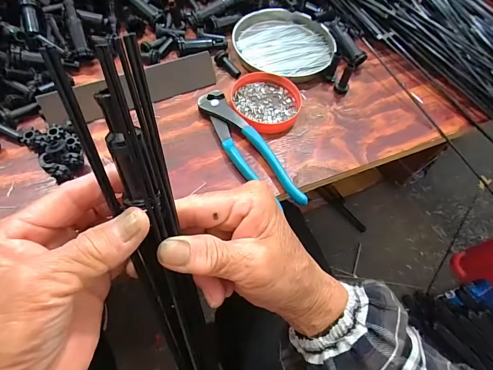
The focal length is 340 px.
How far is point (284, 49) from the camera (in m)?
0.437
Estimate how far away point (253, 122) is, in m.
0.383
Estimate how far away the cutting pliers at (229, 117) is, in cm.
35.4
